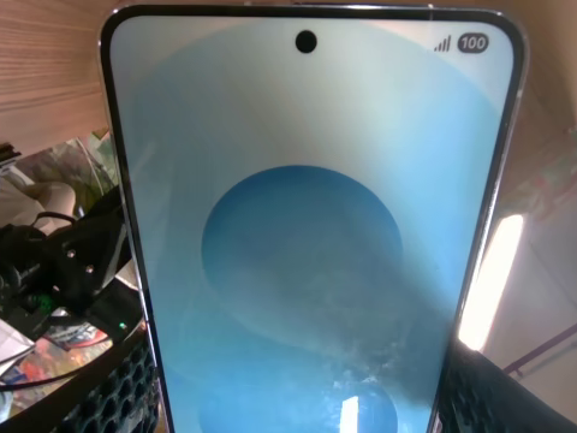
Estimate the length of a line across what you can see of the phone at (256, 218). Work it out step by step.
True size: about 7.2 cm
Edges: (128, 218), (488, 220)
Apparent size = sqrt((488 - 128)^2 + (220 - 218)^2) = 360 px
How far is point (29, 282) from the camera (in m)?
0.443
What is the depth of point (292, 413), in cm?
9.9
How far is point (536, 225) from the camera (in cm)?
254.9
